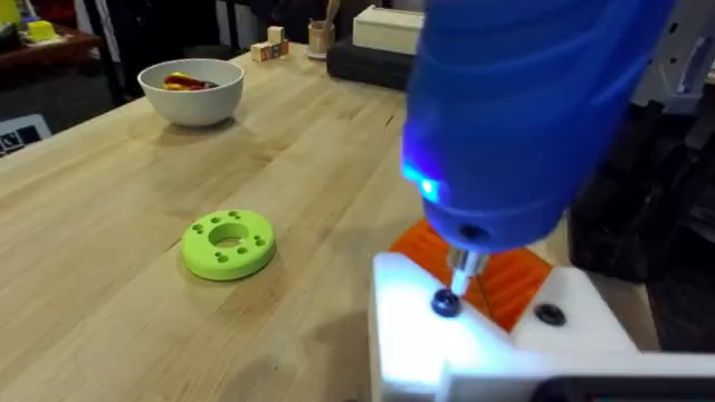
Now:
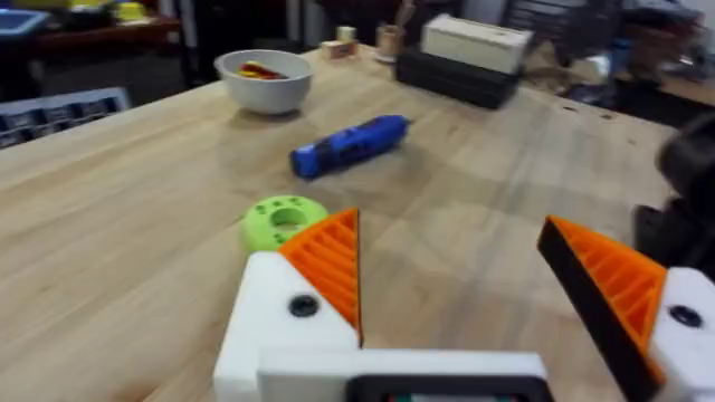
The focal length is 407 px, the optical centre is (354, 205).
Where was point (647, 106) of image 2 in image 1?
hidden
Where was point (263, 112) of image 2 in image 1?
[193, 124]
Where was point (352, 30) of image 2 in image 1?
[281, 30]
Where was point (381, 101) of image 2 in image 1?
[316, 99]
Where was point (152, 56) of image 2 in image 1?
[75, 75]
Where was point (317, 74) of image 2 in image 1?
[249, 78]
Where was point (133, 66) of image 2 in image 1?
[55, 88]
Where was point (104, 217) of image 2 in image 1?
[24, 261]
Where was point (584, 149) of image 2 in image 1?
hidden
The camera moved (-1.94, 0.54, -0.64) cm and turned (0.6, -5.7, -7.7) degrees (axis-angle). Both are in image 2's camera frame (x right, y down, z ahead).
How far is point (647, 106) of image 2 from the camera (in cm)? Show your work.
Same point in image 1: hidden, so can't triangulate
Estimated depth ≈ 132.9 cm
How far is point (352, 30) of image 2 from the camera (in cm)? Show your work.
Same point in image 1: (281, 30)
Lens distortion: small
Corrected for the turn = (281, 30) rotated by (-0.6, 5.7, 7.7) degrees = (346, 31)
Disparity in x = 346 - 352 = -6 px, too small to triangulate
Estimated depth ≈ 94.9 cm
